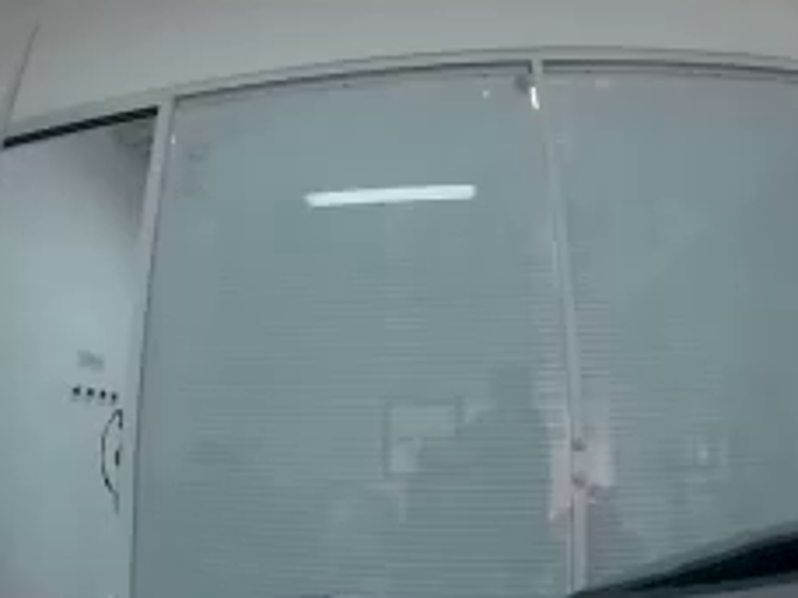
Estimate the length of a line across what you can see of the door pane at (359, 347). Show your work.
True size ≈ 110.5 cm
Opposite edges: (148, 347), (558, 347)
Apparent size = 558 - 148 = 410 px
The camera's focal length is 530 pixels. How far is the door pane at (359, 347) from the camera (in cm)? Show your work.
Depth = focal length × true size / apparent size = 530 × 110.5 / 410 = 142.8 cm
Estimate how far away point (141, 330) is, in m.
1.471
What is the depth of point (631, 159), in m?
1.284
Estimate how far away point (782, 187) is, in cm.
119.0
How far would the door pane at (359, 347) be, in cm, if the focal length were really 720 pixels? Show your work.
Depth = focal length × true size / apparent size = 720 × 110.5 / 410 = 194.0 cm
